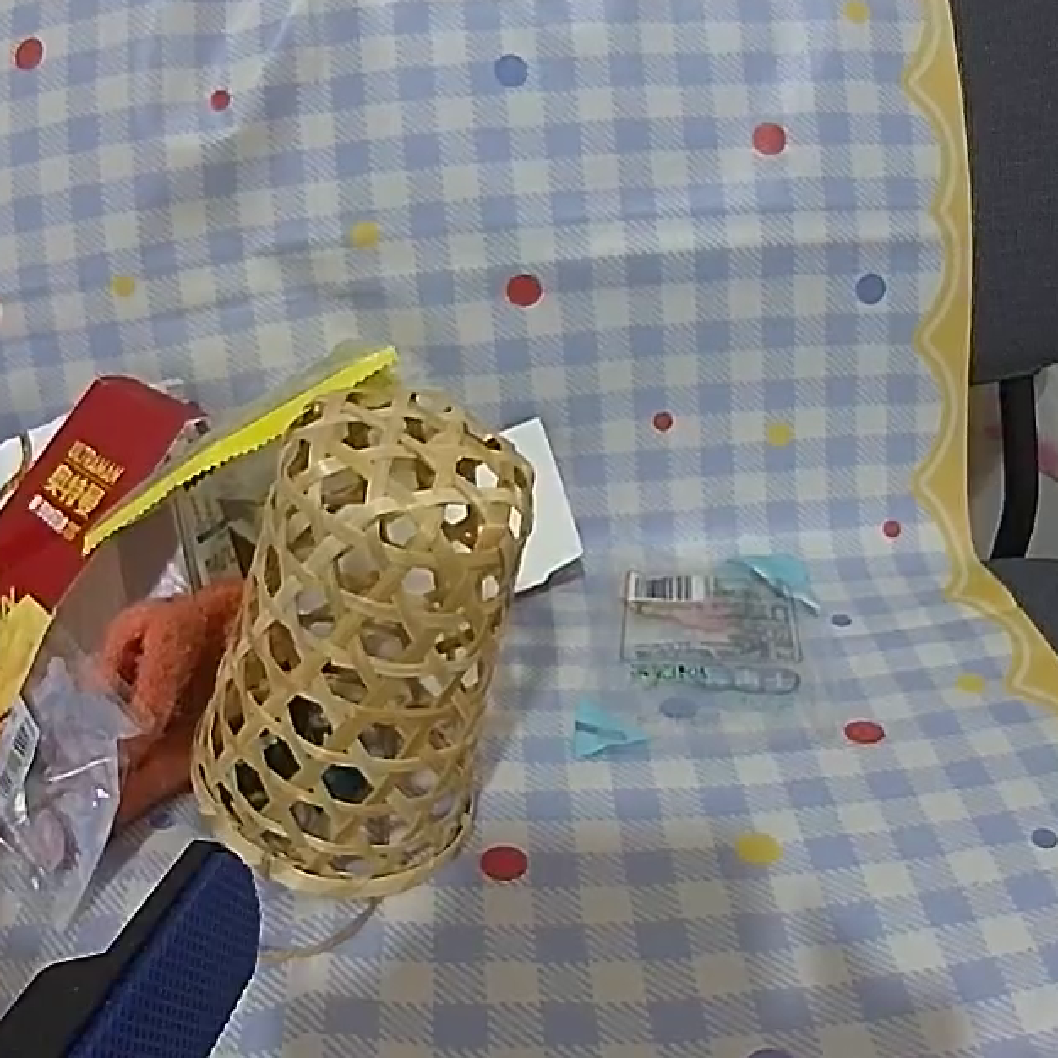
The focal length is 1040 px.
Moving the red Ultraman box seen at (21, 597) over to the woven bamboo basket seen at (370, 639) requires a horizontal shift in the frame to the right.
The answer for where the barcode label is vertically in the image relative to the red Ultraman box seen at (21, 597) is down.
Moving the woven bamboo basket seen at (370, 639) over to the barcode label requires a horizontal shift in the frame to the left.
